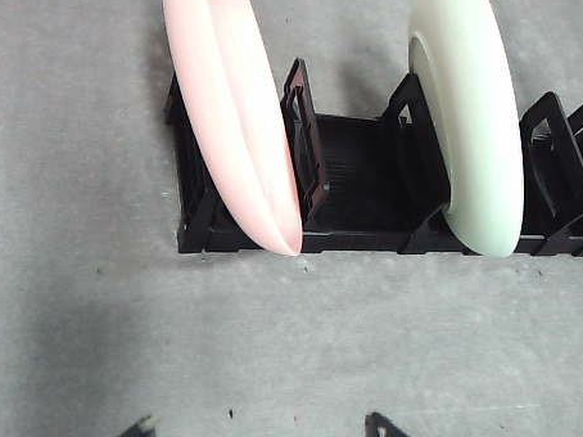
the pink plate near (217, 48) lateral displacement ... 2.1 centimeters to the left.
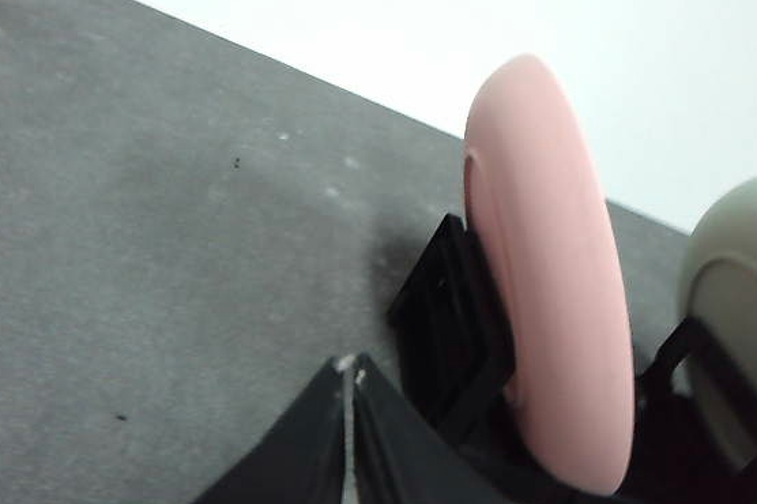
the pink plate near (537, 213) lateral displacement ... 6.5 centimeters to the right.
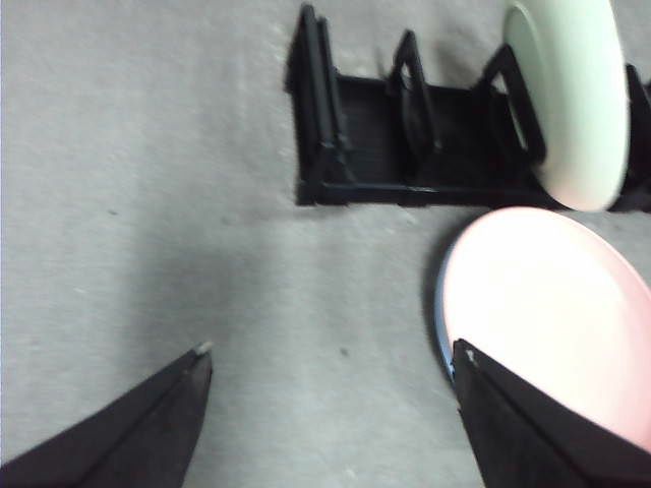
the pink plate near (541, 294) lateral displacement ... 17.0 centimeters to the right.
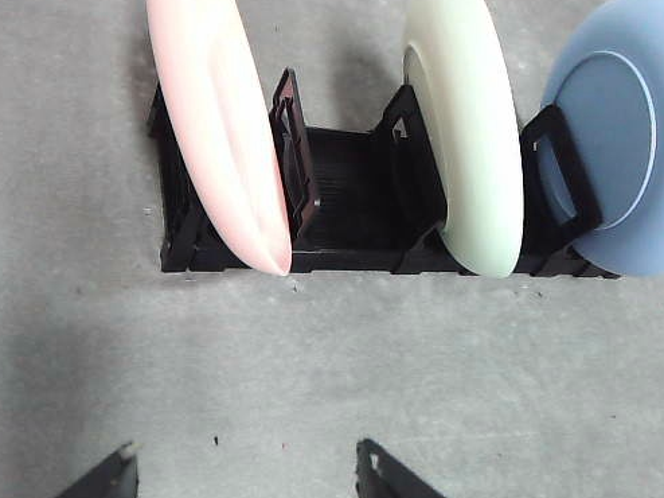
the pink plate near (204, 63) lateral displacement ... 2.0 centimeters to the left.
